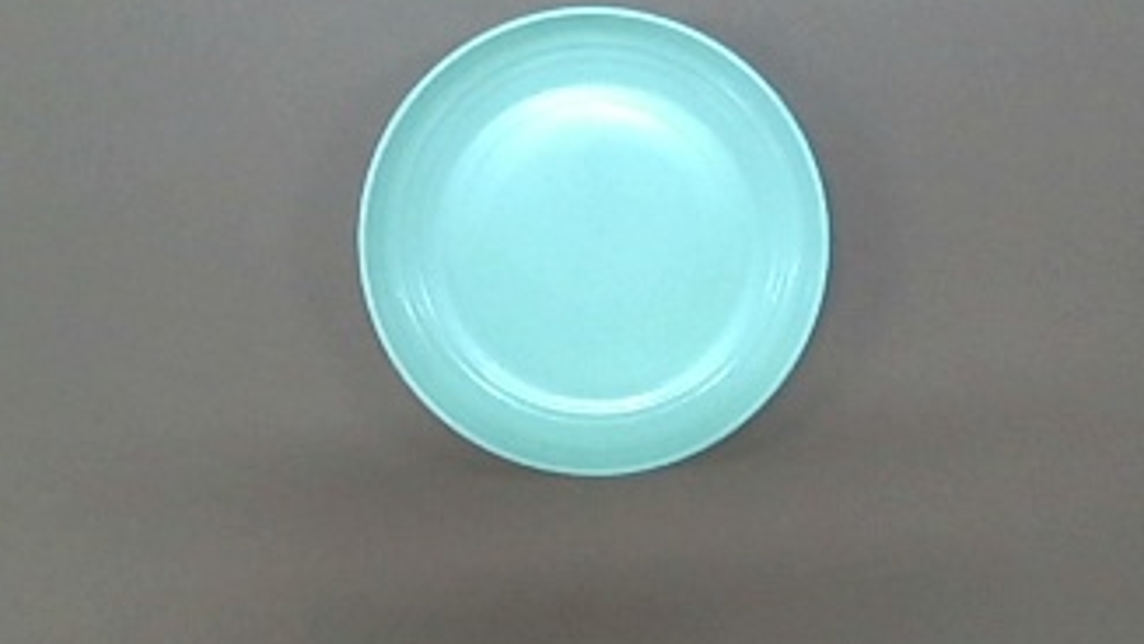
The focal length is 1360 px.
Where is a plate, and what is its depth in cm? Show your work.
Position in the image: (592, 236)
Edge pixels: (594, 8), (594, 474)
Apparent span = 474 - 8 = 466 px
Real span ≈ 19.6 cm
Distance = focal length × real span / apparent span = 1360 × 19.6 / 466 = 57.2 cm
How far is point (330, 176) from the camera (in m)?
0.589
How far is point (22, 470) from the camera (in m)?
0.610
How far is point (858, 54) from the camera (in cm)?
58.2
